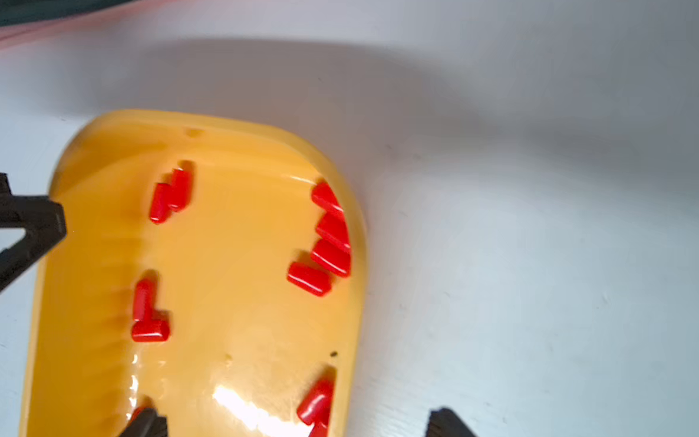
From the camera, how far is the spot at (217, 197)? Report lengths in inches. A rough figure will do.
Approximately 9 inches
Tell me how far into the scene the box floor located at (233, 281) sits, measured from the camera. Report lengths in inches. A rough figure will do.
Approximately 9 inches
What's the depth of the spot at (570, 42) in this frame? Report lengths in inches. A rough figure will do.
Approximately 7 inches
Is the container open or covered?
The container is open, with no lid on it.
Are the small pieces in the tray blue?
No, the small pieces in the tray are red.
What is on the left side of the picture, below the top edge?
It is a yellow-orange plastic tray with rounded corners, with part of a dark gripper at the far left edge.
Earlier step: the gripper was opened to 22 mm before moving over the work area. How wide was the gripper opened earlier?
The gripper was opened to 22 mm.
